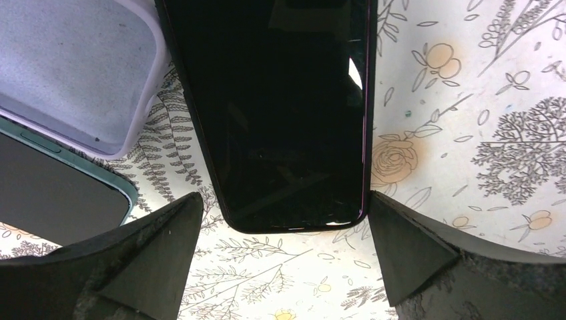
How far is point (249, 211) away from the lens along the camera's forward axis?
146mm

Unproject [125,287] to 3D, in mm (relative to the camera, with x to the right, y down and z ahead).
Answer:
(-45, 35, 80)

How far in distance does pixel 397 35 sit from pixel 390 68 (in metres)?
0.013

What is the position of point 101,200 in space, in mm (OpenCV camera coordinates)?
(-100, 20, 155)

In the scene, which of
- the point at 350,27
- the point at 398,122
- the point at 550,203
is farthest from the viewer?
the point at 550,203

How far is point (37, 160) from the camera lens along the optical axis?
0.142 meters

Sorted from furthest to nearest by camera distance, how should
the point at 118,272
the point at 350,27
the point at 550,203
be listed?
the point at 550,203, the point at 350,27, the point at 118,272

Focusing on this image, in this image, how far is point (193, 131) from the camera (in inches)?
5.45

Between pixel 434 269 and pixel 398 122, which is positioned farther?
pixel 398 122

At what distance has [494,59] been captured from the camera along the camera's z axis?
0.377 feet

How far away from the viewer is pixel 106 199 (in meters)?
0.155

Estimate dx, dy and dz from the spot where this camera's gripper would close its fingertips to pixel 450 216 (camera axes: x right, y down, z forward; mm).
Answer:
(93, 11, 11)

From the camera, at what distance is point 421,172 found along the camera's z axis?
146 millimetres

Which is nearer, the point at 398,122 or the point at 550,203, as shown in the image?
the point at 398,122

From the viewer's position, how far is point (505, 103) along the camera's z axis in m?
0.125

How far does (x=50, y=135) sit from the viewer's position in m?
0.131

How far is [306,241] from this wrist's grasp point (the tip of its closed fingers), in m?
0.043

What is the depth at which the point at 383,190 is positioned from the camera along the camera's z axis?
0.153 meters

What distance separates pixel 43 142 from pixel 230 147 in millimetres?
94

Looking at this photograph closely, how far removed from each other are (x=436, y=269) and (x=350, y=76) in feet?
0.236

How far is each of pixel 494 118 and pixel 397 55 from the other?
0.182 ft

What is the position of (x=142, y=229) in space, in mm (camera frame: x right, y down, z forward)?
(-47, 22, 94)

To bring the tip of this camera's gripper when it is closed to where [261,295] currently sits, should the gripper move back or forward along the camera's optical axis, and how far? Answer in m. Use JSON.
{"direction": "forward", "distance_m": 0.060}

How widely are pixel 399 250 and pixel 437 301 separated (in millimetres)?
28

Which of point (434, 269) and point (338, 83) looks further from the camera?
point (338, 83)

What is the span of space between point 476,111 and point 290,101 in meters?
0.084

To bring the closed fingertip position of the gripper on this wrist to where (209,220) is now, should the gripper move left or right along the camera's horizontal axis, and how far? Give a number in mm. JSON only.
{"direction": "left", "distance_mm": 44}
